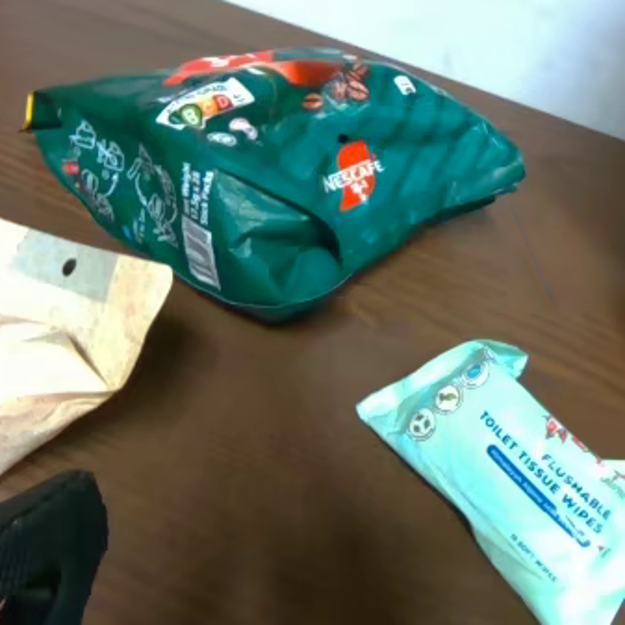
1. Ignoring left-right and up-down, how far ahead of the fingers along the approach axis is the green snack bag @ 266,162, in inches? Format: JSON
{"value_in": 8.1}
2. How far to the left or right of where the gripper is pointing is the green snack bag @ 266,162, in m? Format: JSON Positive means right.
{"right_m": -0.058}
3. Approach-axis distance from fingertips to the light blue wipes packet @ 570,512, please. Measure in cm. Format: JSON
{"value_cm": 9.2}
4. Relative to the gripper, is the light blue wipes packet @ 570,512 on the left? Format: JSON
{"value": false}
